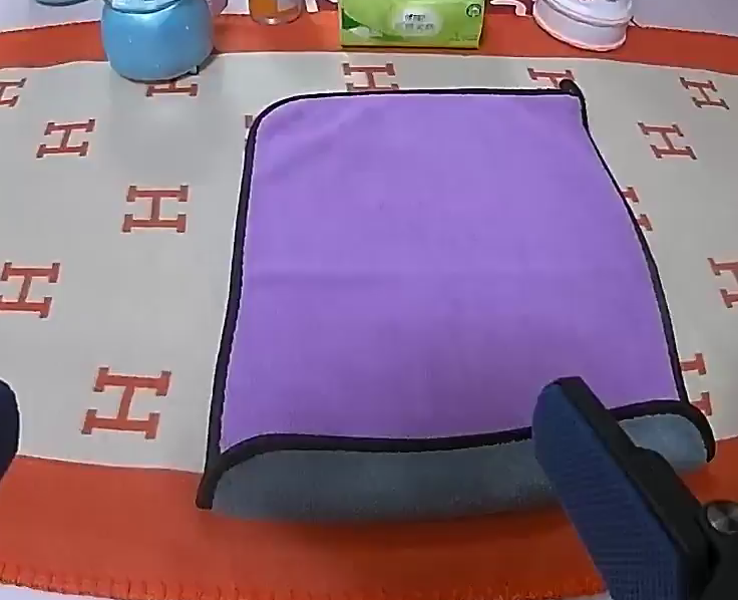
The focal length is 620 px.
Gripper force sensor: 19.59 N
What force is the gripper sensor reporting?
The gripper force sensor reads 19.59 N.
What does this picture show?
A cloth with a dark border lies partly folded on a patterned cover, with a gripper finger reaching over it and several small items along the back.
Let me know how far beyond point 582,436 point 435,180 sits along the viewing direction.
34.3 cm
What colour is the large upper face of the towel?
Purple.
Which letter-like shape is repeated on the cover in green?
The H shapes are orange-red, not green.
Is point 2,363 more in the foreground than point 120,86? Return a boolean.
True
